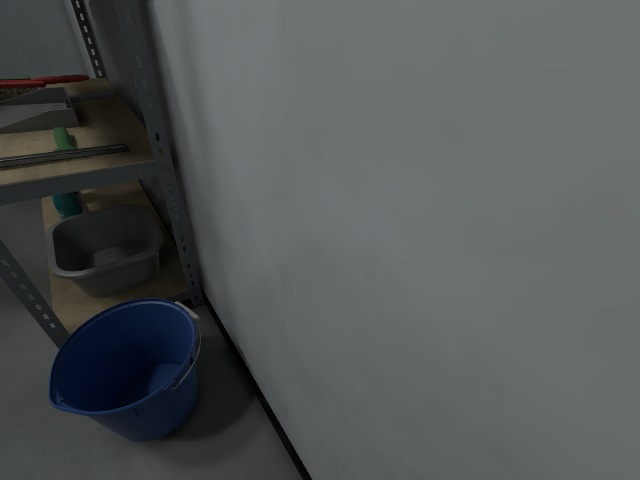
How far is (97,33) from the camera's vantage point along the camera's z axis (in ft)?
3.904

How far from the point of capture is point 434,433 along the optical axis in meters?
0.277

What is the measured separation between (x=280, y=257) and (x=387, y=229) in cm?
22.5

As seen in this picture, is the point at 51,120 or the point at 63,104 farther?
the point at 63,104

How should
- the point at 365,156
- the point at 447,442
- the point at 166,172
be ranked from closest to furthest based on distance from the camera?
the point at 365,156, the point at 447,442, the point at 166,172

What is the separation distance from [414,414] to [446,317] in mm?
134

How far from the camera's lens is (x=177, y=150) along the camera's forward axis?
0.733 metres

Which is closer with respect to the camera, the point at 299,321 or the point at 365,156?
the point at 365,156

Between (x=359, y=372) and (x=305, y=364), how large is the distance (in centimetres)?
16.1

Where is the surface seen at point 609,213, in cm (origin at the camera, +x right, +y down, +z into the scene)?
(12.7, -1.2, 13.0)

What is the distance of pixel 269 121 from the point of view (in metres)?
0.337

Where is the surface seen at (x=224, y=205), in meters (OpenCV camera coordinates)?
(-0.183, -0.066, 0.570)

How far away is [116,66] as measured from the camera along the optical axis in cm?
107.2

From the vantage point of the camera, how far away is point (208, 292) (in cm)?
102.6

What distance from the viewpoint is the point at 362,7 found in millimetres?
196

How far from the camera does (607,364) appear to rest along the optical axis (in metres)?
0.149

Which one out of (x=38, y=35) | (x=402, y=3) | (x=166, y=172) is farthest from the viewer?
(x=38, y=35)

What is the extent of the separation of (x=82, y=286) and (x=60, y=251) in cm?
14.9

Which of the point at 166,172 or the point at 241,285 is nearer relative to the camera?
the point at 241,285

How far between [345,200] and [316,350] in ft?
0.847

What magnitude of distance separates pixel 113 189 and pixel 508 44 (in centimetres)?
170.5

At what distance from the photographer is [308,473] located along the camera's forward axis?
2.306ft

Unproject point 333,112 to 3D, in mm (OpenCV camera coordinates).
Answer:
(11, -107, 249)
